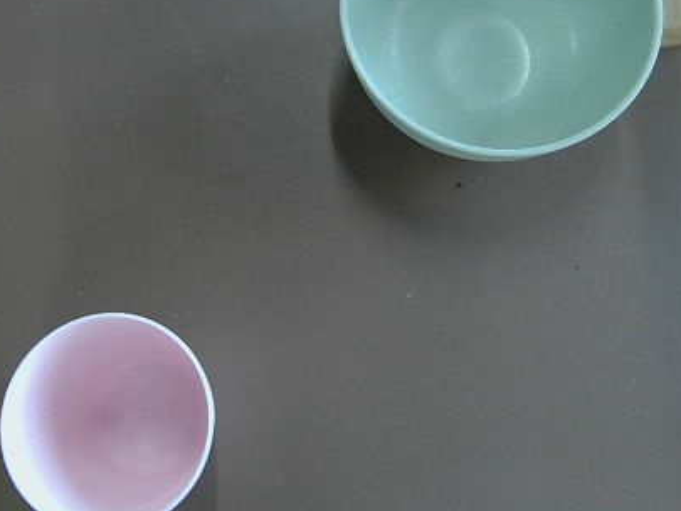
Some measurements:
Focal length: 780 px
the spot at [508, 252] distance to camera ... 37.2 cm
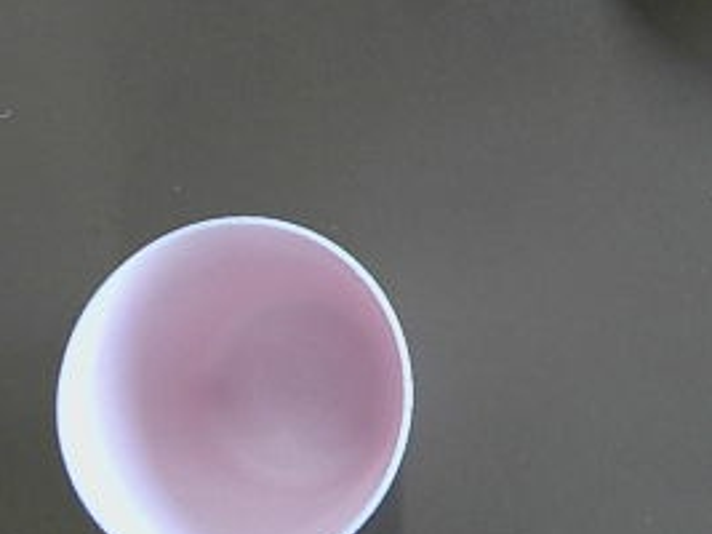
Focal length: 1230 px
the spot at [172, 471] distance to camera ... 31.9 cm
